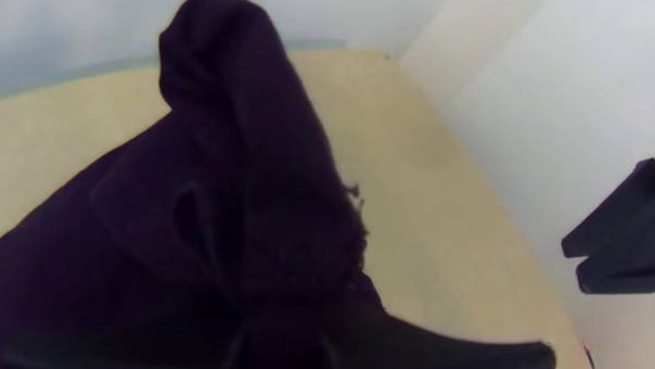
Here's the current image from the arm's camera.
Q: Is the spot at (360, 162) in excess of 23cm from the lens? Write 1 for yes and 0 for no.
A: 1
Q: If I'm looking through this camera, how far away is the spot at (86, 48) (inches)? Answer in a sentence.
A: From the lens, the spot at (86, 48) is about 11.8in away.
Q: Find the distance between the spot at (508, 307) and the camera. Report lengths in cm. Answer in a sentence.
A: Along the camera's viewing axis, the spot at (508, 307) is 40.5cm out.
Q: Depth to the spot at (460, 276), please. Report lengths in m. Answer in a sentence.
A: The distance between the lens and the spot at (460, 276) is 0.386m.
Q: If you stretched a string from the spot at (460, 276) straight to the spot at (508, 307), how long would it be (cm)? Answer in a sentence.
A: As the crow flies, the spot at (460, 276) to the spot at (508, 307) is 9.4cm.
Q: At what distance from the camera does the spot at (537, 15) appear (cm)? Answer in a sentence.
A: The camera is separated from the spot at (537, 15) by 130.3cm.
